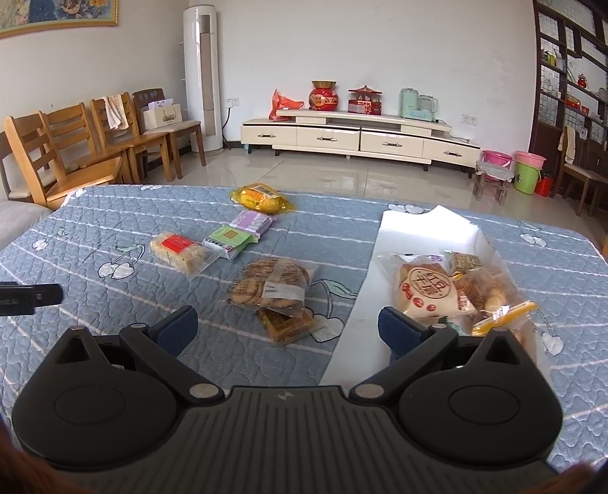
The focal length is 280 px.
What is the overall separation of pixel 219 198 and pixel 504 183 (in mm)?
1986

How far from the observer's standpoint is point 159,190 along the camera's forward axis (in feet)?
1.90

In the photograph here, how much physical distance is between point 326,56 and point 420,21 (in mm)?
959

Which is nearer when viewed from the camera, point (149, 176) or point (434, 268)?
point (434, 268)

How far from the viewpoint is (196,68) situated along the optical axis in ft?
7.30

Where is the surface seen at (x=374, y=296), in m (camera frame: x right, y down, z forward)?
(0.092, 0.060, 0.291)

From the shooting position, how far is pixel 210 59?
2260 millimetres

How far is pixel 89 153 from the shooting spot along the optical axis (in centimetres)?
159.5

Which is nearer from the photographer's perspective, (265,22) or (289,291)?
(289,291)

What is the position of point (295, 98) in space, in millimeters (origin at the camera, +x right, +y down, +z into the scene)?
(62, -1342, 2436)

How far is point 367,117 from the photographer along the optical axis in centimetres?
213.5

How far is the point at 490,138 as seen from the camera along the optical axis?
202.8 centimetres

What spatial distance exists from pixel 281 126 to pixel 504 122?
7.055 ft

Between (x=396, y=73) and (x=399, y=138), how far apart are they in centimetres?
62.3

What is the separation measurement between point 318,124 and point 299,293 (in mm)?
2344

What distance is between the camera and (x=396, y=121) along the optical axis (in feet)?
6.82

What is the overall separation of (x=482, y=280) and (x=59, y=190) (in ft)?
4.49

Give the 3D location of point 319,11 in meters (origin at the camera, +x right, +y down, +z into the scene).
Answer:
(0.269, -2.074, 1.920)

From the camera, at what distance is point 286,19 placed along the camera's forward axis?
203.0 centimetres

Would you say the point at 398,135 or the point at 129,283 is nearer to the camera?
the point at 129,283

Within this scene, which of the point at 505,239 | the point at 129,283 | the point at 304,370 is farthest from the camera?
the point at 505,239

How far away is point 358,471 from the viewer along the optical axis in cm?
3.6

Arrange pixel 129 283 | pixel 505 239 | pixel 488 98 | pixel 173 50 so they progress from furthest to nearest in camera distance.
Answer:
1. pixel 173 50
2. pixel 488 98
3. pixel 505 239
4. pixel 129 283
